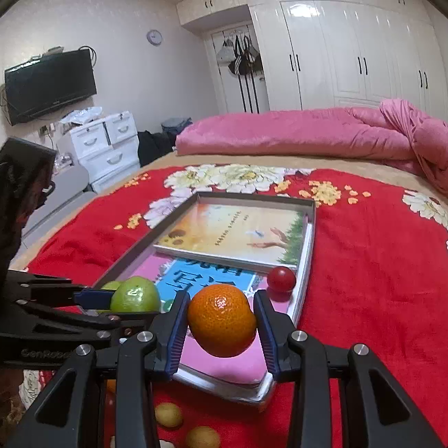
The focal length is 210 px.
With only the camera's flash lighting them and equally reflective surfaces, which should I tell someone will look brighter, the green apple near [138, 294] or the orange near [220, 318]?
the orange
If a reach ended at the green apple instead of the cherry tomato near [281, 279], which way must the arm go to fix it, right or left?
right
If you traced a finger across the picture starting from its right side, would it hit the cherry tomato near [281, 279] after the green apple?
no
